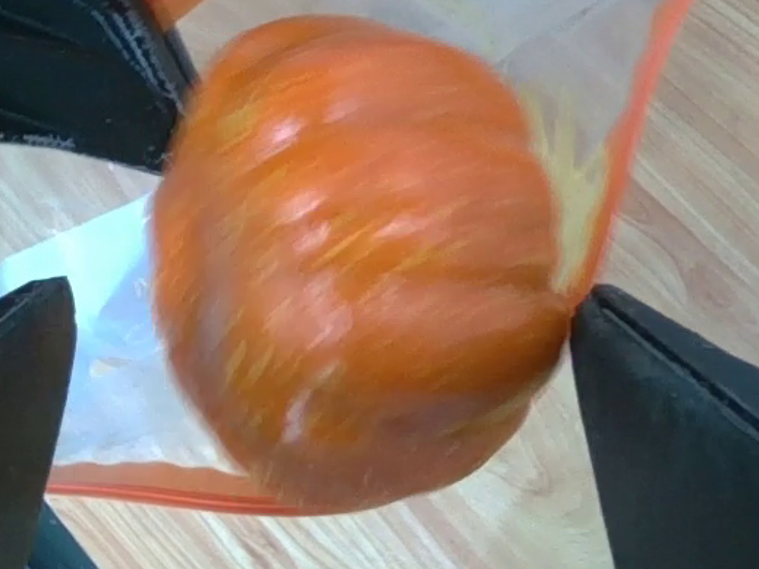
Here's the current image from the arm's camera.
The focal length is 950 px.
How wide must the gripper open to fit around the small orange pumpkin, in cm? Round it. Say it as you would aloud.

Six centimetres

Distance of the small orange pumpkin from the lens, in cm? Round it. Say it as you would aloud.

Thirteen centimetres

